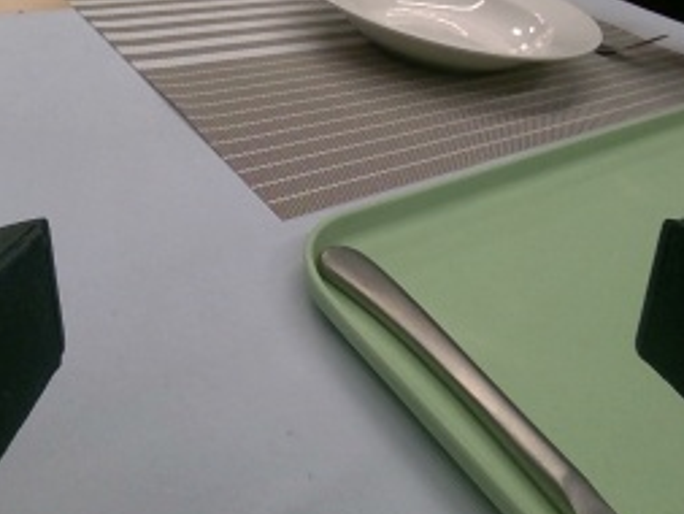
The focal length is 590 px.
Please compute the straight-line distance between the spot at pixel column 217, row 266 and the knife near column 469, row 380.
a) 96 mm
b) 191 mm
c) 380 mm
a)
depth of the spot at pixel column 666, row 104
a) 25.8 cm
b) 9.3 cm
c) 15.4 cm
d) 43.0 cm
d)
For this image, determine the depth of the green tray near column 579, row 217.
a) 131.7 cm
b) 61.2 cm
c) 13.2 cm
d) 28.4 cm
d)
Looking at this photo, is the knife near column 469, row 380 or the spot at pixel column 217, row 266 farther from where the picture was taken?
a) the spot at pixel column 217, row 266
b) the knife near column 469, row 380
a)
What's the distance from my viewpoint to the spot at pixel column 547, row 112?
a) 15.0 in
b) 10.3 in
a)
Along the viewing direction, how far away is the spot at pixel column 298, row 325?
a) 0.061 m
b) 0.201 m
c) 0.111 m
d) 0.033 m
b)
